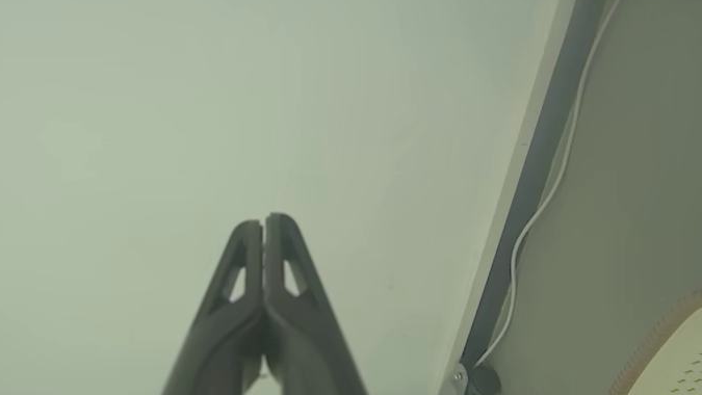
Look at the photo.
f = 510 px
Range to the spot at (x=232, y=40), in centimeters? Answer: Maybe 61.9 centimeters.
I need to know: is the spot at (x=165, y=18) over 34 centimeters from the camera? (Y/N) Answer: Y.
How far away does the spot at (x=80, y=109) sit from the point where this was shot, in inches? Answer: 23.8 inches or so.
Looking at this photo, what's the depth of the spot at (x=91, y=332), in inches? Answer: Somewhere near 31.2 inches.
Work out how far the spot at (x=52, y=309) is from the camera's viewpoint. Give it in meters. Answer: About 0.747 meters from the camera.
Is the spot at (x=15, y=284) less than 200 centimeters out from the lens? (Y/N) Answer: Y.
